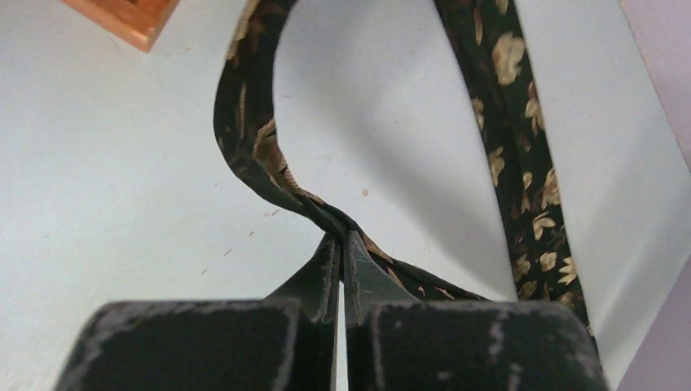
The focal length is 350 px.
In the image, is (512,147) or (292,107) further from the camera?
(512,147)

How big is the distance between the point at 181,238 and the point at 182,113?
60 millimetres

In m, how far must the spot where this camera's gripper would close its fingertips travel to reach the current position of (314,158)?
0.060

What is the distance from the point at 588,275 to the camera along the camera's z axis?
0.387 metres

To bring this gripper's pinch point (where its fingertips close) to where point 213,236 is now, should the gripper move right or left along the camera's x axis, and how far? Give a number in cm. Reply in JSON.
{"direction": "left", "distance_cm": 6.6}

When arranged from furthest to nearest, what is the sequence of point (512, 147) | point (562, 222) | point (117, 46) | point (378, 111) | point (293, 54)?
1. point (562, 222)
2. point (512, 147)
3. point (378, 111)
4. point (293, 54)
5. point (117, 46)

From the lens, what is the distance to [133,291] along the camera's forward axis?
0.165 metres

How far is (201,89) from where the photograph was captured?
15.8 centimetres

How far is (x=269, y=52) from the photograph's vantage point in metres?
0.168

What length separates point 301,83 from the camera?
0.180 m

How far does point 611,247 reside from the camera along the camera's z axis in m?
0.397

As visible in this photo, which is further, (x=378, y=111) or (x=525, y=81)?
(x=525, y=81)

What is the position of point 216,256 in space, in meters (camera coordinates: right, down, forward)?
(-0.068, 0.031, 0.180)

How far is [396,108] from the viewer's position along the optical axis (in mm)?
211

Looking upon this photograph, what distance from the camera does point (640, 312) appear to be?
489 millimetres

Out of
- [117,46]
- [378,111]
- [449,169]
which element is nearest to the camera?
[117,46]

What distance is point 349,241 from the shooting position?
126 millimetres

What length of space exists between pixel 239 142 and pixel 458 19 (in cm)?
15.3

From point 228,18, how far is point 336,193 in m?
0.104

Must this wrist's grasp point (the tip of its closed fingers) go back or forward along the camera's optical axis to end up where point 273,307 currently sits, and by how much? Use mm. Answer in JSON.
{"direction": "back", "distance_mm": 115}

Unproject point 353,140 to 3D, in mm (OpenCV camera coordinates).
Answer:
(3, -32, 202)

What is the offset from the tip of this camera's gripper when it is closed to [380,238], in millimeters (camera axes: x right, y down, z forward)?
(23, 10, 81)

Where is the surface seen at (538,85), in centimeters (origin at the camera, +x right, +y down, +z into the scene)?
(14.6, -8.6, 26.7)

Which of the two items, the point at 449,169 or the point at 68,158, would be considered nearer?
the point at 68,158

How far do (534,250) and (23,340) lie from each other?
35.1 cm

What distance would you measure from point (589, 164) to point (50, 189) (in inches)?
15.77

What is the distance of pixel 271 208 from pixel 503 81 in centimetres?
18.4
